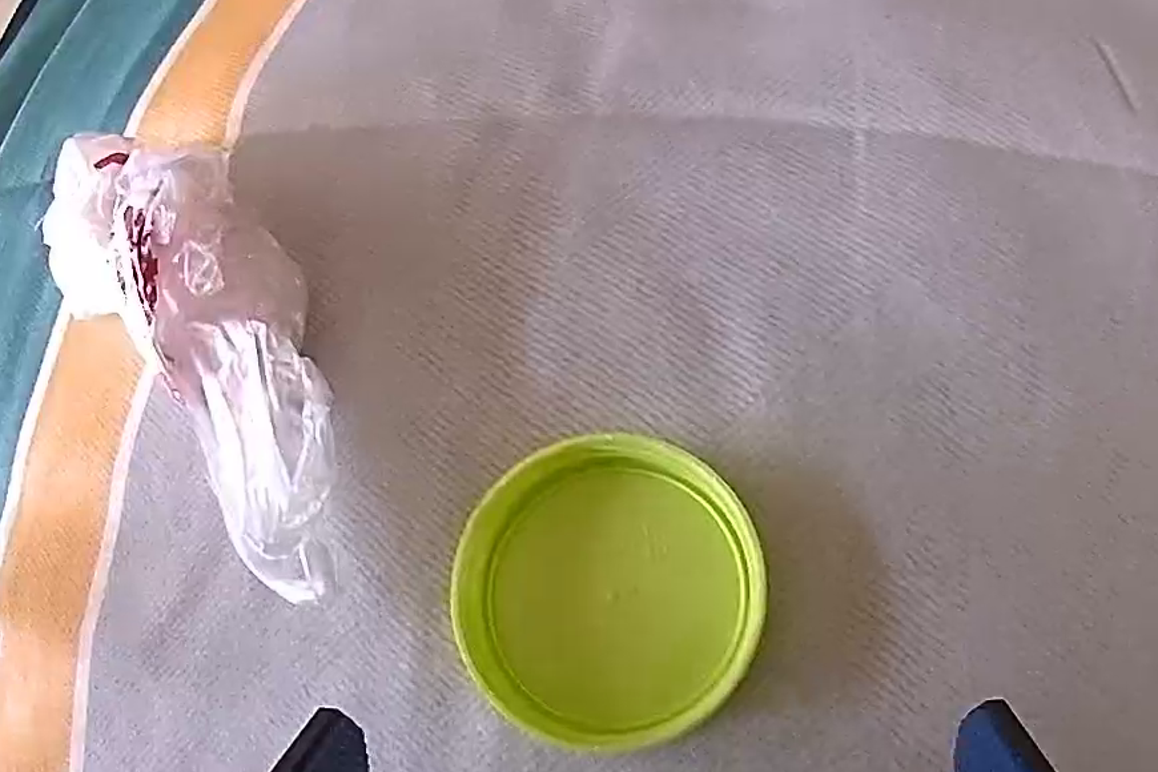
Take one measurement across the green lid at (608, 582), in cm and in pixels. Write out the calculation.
Real span ~ 5.7 cm
Edge pixels: (608, 434), (608, 750)
Span in pixels = 750 - 434 = 316 px
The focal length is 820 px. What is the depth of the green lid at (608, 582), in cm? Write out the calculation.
Distance = focal length * real span / span in pixels = 820 * 5.7 / 316 = 14.8 cm
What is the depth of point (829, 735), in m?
0.138
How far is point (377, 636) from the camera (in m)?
0.156
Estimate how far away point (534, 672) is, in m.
0.148
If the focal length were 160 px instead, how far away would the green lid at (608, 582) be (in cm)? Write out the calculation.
Distance = focal length * real span / span in pixels = 160 * 5.7 / 316 = 2.9 cm
